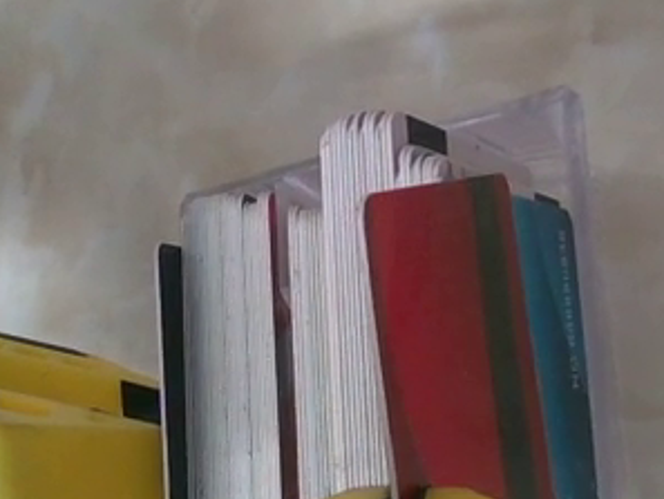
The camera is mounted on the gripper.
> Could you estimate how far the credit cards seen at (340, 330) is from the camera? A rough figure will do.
~0.14m.
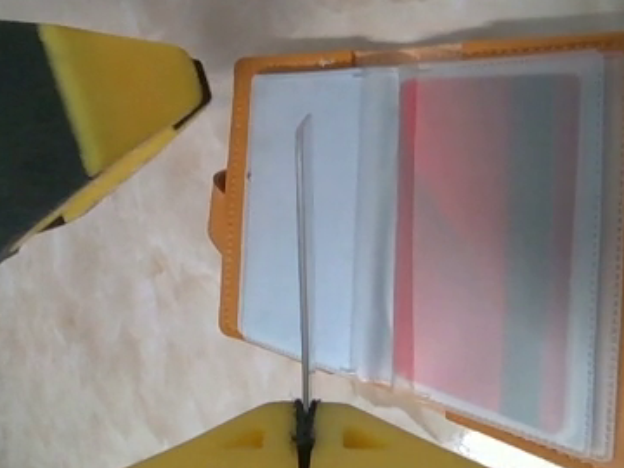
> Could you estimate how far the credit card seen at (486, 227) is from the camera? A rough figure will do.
~0.17m.
